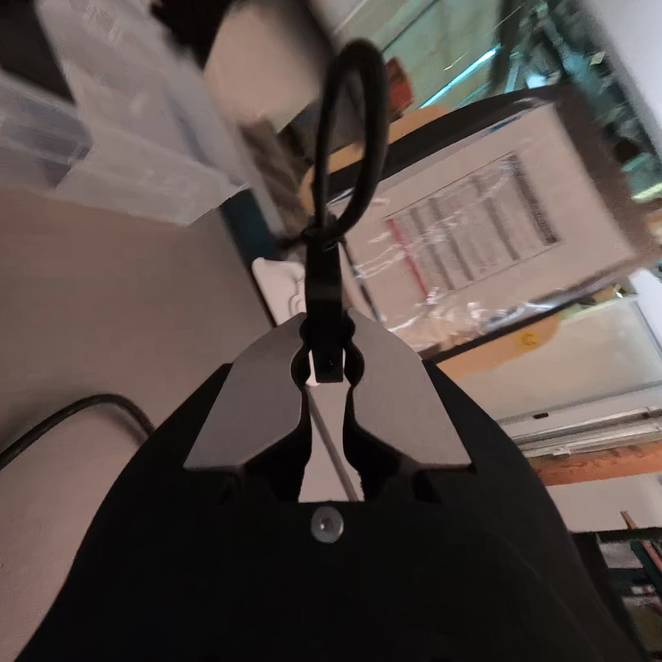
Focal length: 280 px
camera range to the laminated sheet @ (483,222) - 0.35 meters
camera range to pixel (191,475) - 0.06 meters
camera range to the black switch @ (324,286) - 0.10 meters
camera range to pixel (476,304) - 0.35 meters
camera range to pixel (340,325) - 0.11 meters
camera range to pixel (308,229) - 0.11 meters
